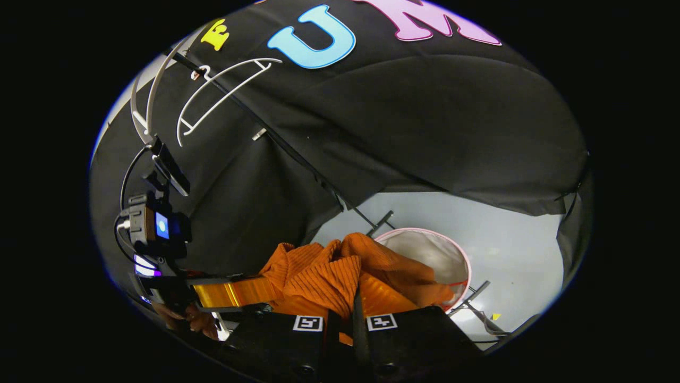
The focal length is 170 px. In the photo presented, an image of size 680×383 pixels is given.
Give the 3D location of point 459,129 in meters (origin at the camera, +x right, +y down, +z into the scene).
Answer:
(0.386, -0.245, 0.412)

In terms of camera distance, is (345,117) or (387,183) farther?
(387,183)

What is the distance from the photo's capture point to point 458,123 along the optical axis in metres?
0.394

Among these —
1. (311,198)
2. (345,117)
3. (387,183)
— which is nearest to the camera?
(345,117)

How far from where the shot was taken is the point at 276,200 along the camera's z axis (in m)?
1.098

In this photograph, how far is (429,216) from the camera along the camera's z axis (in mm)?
728

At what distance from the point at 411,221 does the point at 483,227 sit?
1.207 feet

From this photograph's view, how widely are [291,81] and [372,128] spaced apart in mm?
405

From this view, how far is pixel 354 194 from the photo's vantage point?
1023 millimetres

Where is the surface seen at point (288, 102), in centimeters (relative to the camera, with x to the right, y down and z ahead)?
(-24.4, -48.5, 64.4)

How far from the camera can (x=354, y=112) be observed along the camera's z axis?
0.569 m

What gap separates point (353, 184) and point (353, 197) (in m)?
0.109

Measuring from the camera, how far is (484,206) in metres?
0.540

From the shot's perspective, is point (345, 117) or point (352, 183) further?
point (352, 183)

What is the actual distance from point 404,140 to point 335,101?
314 mm

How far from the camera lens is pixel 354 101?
0.522 metres

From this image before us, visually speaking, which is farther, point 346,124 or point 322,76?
point 346,124

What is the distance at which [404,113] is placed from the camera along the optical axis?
1.562 ft

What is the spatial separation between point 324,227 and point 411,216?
0.809m

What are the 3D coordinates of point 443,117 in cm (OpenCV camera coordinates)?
(32.6, -28.0, 41.1)

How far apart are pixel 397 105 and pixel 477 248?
681 mm

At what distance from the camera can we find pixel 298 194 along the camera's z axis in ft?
3.846

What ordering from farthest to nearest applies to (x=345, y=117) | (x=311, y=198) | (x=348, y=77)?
(x=311, y=198), (x=345, y=117), (x=348, y=77)
